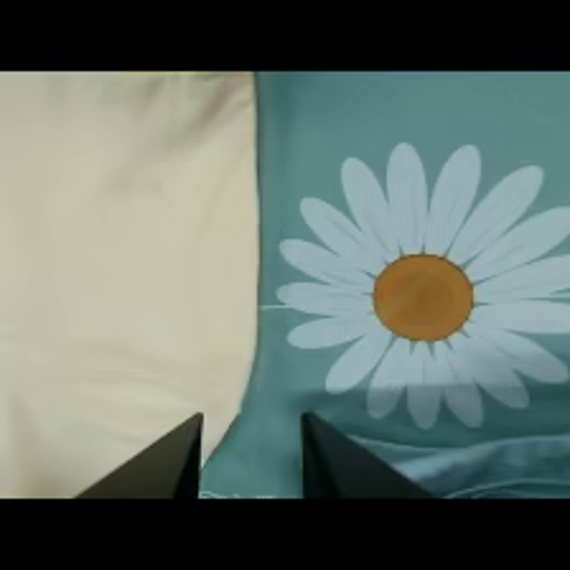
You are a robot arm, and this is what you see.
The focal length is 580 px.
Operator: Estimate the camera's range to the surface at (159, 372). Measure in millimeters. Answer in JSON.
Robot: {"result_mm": 304}
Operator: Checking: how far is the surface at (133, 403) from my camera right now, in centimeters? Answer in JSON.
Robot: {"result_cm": 32.0}
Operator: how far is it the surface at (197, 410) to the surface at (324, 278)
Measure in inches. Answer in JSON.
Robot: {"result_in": 4.2}
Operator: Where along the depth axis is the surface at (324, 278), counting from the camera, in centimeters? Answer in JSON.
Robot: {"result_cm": 25.0}
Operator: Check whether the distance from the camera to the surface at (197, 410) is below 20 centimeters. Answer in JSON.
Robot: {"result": false}
